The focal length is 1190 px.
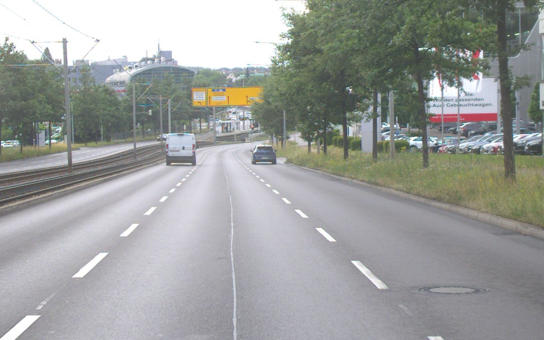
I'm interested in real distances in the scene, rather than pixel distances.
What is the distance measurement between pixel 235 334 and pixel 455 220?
14065mm

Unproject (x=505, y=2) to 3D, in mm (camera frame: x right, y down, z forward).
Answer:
(5178, -3692, 26520)

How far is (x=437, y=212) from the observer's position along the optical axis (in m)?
25.6

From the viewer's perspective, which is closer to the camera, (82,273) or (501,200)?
(82,273)

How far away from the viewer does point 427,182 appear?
33675 millimetres

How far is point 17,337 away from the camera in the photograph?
30.5 feet

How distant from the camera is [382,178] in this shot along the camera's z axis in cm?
4201

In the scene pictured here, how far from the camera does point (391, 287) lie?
12.6 meters

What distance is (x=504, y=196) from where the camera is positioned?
80.2 ft

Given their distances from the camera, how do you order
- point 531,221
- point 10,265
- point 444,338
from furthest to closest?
point 531,221, point 10,265, point 444,338

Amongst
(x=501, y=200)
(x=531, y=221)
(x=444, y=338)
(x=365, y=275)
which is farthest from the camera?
(x=501, y=200)

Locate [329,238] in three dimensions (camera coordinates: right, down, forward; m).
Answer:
(0.93, 1.09, 19.36)

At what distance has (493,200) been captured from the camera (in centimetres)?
2452

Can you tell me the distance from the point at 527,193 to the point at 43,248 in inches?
474

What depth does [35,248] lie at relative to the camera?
673 inches

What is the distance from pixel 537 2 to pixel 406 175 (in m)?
11.9

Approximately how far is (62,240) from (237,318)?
860 cm

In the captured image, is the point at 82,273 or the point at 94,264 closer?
the point at 82,273

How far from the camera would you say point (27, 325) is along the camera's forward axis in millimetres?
9869

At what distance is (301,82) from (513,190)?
50298mm

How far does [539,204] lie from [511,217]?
1.01 metres

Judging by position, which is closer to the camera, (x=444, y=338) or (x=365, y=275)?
(x=444, y=338)

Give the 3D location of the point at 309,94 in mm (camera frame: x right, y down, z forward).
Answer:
(2379, -4734, 75043)
